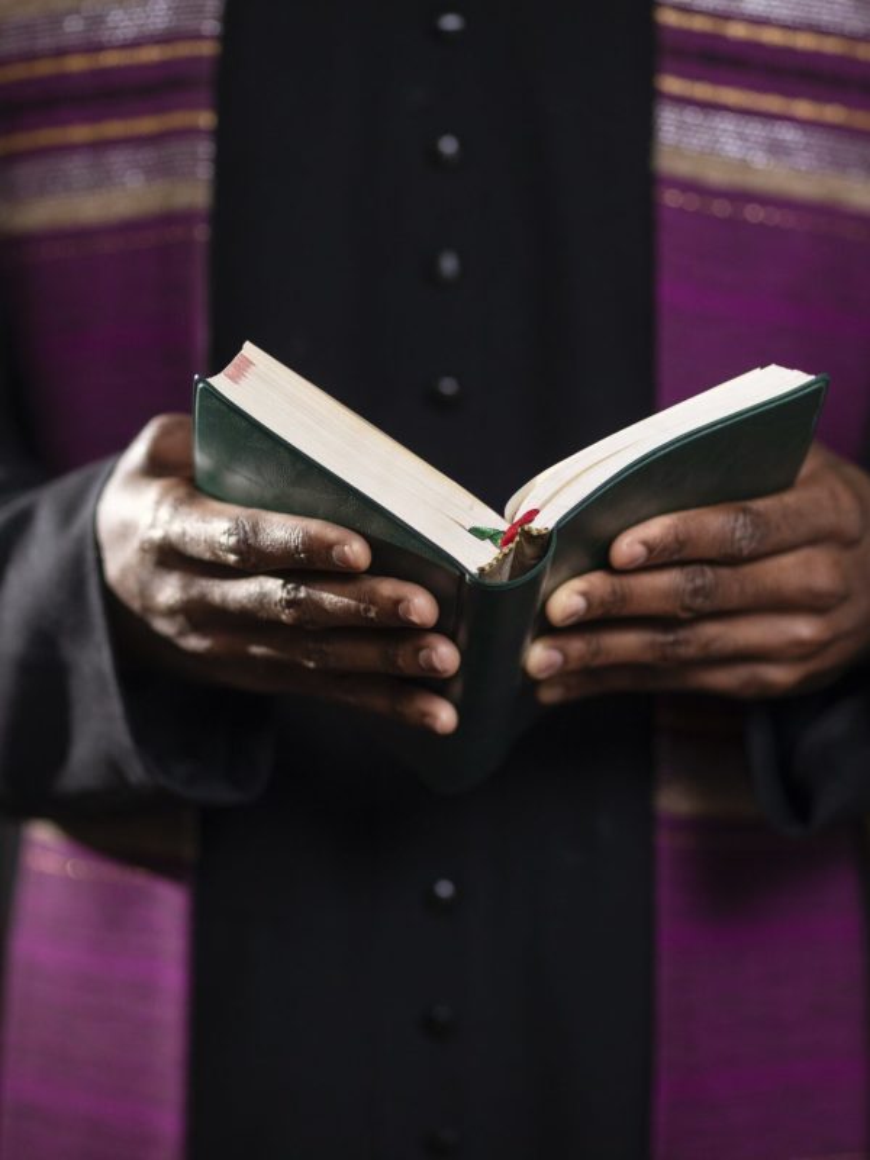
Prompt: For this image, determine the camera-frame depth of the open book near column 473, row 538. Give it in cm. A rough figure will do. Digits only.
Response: 64

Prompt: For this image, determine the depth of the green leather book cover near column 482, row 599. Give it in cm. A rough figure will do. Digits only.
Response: 63

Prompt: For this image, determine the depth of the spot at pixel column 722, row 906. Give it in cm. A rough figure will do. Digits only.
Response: 86

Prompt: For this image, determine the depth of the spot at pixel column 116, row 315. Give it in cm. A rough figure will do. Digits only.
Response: 87

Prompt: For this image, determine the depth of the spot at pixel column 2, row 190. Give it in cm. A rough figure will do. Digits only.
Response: 90

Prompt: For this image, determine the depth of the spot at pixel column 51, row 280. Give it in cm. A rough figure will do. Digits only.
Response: 88

